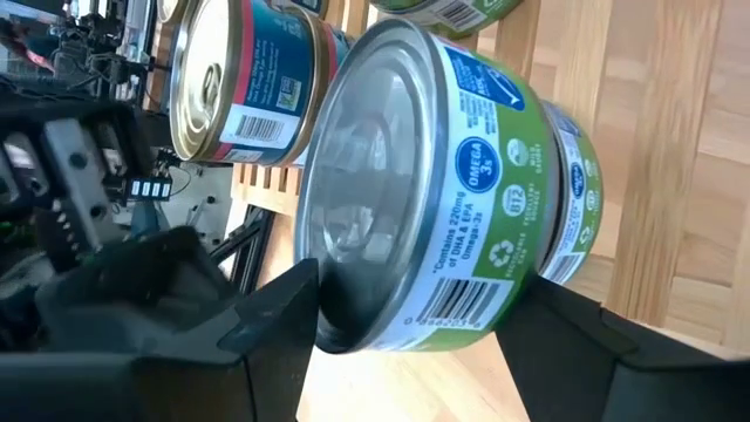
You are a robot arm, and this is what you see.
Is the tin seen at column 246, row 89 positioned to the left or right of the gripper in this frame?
left

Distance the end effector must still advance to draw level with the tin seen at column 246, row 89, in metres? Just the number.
0.076

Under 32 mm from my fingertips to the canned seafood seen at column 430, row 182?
nope

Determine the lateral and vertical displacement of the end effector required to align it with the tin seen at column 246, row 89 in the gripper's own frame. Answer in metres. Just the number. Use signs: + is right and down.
-0.066, -0.048

